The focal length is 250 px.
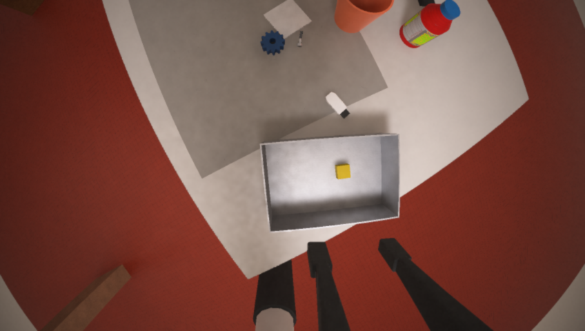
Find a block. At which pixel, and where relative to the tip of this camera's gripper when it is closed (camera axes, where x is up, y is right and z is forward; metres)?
(342, 171), offset (0.036, 0.048, 0.267)

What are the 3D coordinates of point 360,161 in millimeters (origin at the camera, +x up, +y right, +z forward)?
(8, 117, 413)

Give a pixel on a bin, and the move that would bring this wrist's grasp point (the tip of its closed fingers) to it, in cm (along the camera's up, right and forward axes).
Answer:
[318,187], offset (0.8, 1.0, 28.6)

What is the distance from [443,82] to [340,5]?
253mm

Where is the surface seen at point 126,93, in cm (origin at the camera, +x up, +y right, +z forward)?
(44.9, -103.3, 125.4)

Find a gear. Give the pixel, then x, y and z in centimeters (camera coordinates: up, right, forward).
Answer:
[272,38], at (20.7, -3.2, 36.7)

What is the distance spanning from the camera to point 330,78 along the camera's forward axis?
1.293 ft

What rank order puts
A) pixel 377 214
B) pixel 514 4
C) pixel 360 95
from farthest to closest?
pixel 514 4 → pixel 360 95 → pixel 377 214

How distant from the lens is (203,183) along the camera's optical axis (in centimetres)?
41.1

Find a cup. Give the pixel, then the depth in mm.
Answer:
(358, 17), 304 mm

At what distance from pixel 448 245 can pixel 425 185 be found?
1.800ft

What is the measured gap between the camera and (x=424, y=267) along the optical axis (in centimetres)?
151.3

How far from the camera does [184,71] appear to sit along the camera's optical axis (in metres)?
0.380

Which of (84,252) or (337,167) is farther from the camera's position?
(84,252)

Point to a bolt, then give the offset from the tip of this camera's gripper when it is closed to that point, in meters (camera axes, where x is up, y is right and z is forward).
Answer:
[300, 38], offset (0.256, -0.020, 0.245)

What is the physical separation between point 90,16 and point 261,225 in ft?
6.576

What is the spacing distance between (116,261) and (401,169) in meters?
1.926

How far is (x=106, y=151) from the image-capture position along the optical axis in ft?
4.256

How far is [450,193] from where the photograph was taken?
1438mm

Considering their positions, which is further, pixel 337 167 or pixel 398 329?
pixel 398 329

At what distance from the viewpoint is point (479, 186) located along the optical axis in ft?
4.743

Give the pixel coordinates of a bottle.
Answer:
(429, 23)

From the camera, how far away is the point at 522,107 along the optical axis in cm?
137.8
